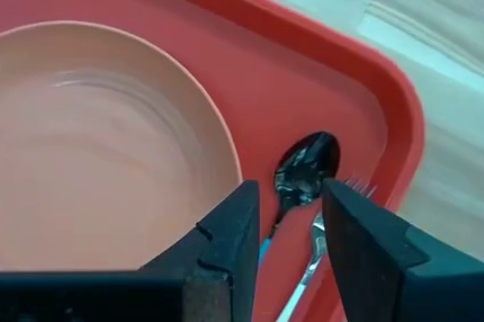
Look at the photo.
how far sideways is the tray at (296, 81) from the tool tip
Right 19mm
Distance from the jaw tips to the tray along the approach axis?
Roughly 188mm
